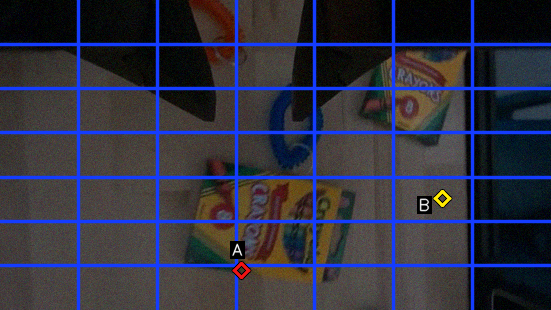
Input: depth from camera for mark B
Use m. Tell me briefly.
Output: It's roughly 0.239 meters from the lens.
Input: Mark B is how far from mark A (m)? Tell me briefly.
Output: About 0.179 meters.
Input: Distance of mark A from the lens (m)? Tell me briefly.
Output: It's about 0.187 meters away.
